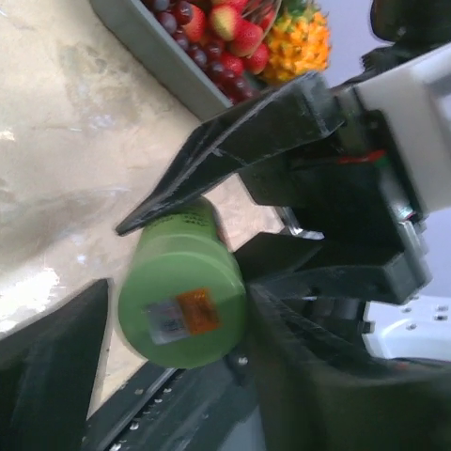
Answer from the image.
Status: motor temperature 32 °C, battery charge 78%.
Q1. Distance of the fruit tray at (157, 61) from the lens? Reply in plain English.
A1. It's about 0.354 m away.

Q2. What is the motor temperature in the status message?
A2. The motor temperature is 32 °C.

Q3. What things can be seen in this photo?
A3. The photo shows a black gripper, a green canister, a grey box of fruit and a pale tabletop.

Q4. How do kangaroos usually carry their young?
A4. Kangaroo mothers carry their young in a pouch.

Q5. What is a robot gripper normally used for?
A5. A robot gripper is normally used for grasping and moving objects.

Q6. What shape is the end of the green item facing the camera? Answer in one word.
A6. Round

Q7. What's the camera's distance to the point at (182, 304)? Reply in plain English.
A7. 0.137 m from the camera.

